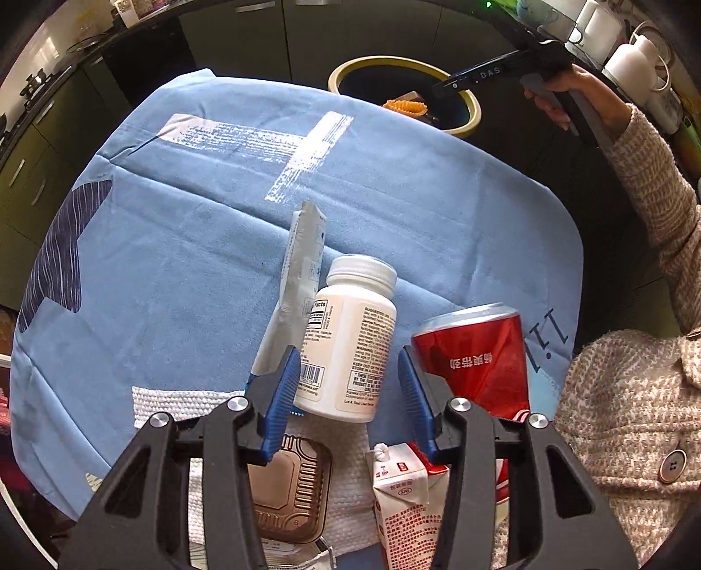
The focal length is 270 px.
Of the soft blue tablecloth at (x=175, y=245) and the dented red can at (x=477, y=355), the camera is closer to the dented red can.
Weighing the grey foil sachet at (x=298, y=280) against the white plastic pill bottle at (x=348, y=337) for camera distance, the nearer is the white plastic pill bottle.
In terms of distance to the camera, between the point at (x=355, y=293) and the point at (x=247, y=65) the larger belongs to the point at (x=247, y=65).
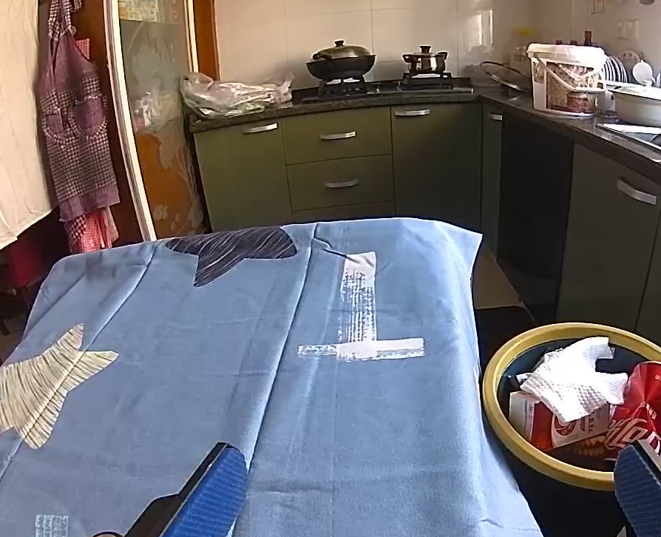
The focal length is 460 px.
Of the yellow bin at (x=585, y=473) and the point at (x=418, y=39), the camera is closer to the yellow bin at (x=585, y=473).
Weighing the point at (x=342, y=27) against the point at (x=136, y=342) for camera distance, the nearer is the point at (x=136, y=342).
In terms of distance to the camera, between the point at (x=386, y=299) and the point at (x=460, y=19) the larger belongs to the point at (x=460, y=19).
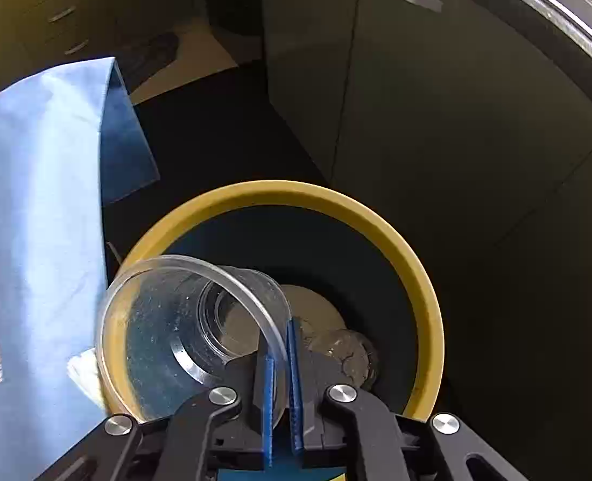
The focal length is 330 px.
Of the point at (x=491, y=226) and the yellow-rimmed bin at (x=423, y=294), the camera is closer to the yellow-rimmed bin at (x=423, y=294).
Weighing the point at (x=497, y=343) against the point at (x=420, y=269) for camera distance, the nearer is the point at (x=420, y=269).
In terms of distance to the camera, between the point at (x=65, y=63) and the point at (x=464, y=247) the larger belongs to the point at (x=65, y=63).
